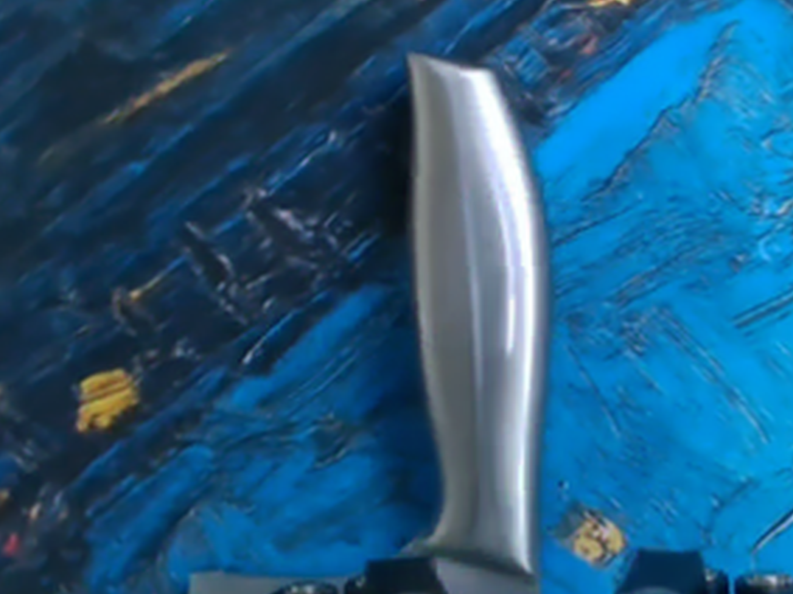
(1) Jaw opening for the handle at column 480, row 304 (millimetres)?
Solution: 30 mm
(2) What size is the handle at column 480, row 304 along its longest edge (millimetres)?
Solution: 111 mm
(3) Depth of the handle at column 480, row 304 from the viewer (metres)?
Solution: 0.284 m
